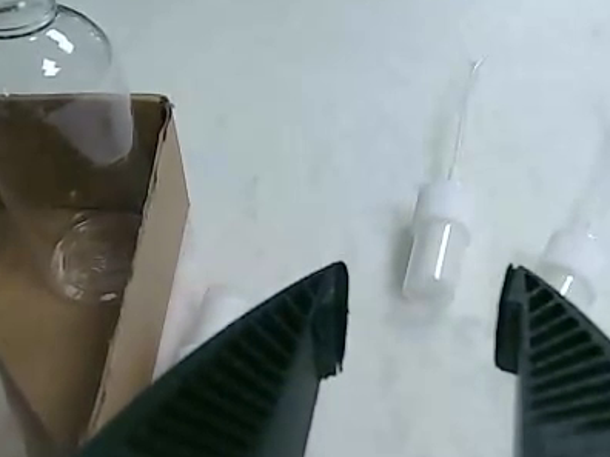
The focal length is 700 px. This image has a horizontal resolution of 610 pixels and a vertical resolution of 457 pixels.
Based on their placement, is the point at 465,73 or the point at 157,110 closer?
the point at 157,110

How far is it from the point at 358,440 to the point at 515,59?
216mm

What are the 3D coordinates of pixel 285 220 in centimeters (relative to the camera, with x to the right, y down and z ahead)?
(-0.8, -0.3, 27.9)

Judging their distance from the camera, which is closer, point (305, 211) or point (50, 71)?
point (50, 71)

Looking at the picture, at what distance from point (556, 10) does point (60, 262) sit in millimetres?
291

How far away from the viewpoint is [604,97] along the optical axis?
0.325m

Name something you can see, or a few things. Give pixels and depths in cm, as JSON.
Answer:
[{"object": "bottle", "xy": [33, 51], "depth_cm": 17.6}]

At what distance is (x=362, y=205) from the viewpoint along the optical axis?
0.283 metres

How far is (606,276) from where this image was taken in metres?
0.255

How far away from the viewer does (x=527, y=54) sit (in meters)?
0.350

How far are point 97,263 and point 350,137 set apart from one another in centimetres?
12.1

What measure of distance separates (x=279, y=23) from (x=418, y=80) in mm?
87

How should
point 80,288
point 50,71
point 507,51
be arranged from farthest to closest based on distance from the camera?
point 507,51
point 80,288
point 50,71

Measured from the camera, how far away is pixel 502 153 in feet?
0.987

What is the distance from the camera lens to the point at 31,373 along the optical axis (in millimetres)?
245

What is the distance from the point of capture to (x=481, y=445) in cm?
22.0

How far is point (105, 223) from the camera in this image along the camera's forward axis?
0.245 metres

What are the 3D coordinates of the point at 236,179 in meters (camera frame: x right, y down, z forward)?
(-0.029, -0.021, 0.296)
